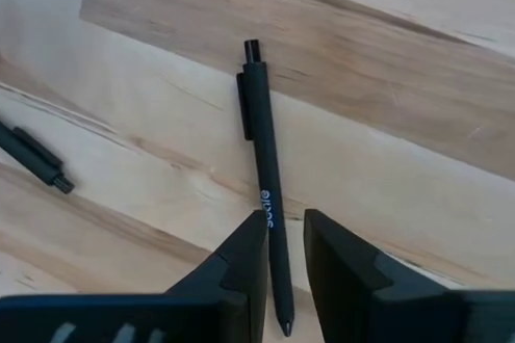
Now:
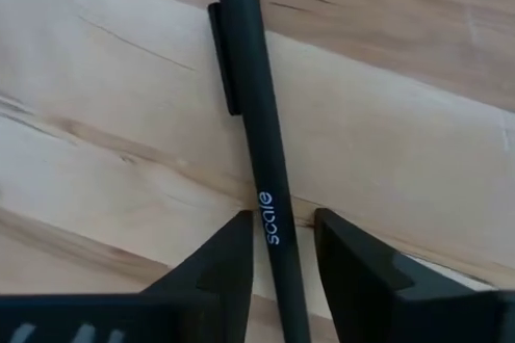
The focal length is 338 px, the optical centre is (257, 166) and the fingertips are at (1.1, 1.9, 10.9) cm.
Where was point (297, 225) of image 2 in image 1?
[285, 218]
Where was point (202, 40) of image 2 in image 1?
[231, 93]
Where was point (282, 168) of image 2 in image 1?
[277, 175]
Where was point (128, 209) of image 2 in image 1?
[171, 201]
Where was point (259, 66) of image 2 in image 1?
[265, 110]
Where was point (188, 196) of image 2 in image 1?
[214, 194]
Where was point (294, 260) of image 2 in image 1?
[284, 242]
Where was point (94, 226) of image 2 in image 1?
[146, 212]
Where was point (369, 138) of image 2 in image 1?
[335, 159]
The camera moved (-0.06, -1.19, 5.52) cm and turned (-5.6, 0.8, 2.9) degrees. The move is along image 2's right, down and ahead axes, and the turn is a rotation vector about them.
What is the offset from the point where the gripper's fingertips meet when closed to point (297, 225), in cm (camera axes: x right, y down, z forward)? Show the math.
In image 1: (285, 218)
Lens distortion: small
Without the rotation = (285, 218) rotated by (5.6, -0.8, -2.9) degrees = (282, 183)
Parallax in y = 183 - 225 = -42 px
Pixels from centre = 183 - 166 = 17 px
Depth = (focal length * move down - pixels from centre * move ahead) / parallax = (338 * (-1.19) - 17 * 5.52) / (-42) = (-402.22 - 93.84) / (-42) = -496.06 / (-42) = 11.8 cm
Right of the camera = (x - centre x) * depth / focal length = (297 - 257) * 11.8 / 338 = 1.4 cm
Down from the camera = (y - centre y) * depth / focal length = (225 - 166) * 11.8 / 338 = 2.1 cm
From the fingertips = (right, down, depth) - fingertips = (1.4, 2.1, 11.8) - (1.1, 1.9, 10.9) = (0.3, 0.2, 0.9) cm
If I closed now, would that point be between the fingertips? maybe
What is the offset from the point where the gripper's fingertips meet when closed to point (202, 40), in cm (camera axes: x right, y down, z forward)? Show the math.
In image 1: (231, 93)
Lens distortion: small
Without the rotation = (231, 93) rotated by (5.6, -0.8, -2.9) degrees = (221, 59)
Parallax in x = 221 - 202 = 19 px
Pixels from centre = 221 - 257 = -36 px
Depth = (focal length * move right - pixels from centre * move ahead) / parallax = (338 * (-0.06) - (-36) * 5.52) / 19 = (-20.28 - (-198.72)) / 19 = 178.44 / 19 = 9.4 cm
Right of the camera = (x - centre x) * depth / focal length = (202 - 257) * 9.4 / 338 = -1.5 cm
Down from the camera = (y - centre y) * depth / focal length = (40 - 166) * 9.4 / 338 = -3.5 cm
From the fingertips = (right, down, depth) - fingertips = (-1.5, -3.5, 9.4) - (1.1, 1.9, 10.9) = (-2.6, -5.4, -1.5) cm
If I closed now, would that point be between the fingertips? no
